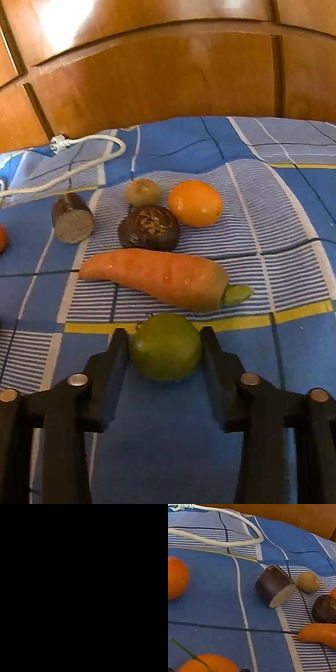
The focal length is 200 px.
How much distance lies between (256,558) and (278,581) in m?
0.078

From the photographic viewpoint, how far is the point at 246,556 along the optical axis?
0.796 feet

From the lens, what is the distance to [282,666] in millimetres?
144

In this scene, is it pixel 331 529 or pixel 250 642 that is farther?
pixel 331 529

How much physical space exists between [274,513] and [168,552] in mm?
274

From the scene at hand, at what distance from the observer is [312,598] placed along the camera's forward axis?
0.745 ft

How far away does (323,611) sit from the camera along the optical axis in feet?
0.625

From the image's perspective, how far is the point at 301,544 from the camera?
1.065 ft

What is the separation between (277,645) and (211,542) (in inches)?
4.83

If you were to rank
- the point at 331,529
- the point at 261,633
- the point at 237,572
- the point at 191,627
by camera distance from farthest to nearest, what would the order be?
the point at 331,529
the point at 237,572
the point at 261,633
the point at 191,627

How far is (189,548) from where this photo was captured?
0.207 meters

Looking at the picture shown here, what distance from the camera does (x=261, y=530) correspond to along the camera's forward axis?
1.064 feet

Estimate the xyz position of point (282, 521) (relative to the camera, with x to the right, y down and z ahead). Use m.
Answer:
(0.070, -0.145, 0.408)

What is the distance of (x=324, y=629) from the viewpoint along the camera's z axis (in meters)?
0.171

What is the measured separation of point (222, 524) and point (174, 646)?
0.633 feet

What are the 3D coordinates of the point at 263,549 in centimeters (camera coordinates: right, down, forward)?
(1.7, -5.1, 26.0)

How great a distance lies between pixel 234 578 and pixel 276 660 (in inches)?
3.63

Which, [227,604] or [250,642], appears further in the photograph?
[227,604]

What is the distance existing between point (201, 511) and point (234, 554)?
0.132 metres

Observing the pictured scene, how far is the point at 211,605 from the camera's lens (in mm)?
164

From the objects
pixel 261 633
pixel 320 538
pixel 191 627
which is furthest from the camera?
pixel 320 538

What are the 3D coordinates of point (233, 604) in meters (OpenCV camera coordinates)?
(-0.016, 0.015, 0.175)

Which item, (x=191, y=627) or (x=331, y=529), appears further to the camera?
(x=331, y=529)
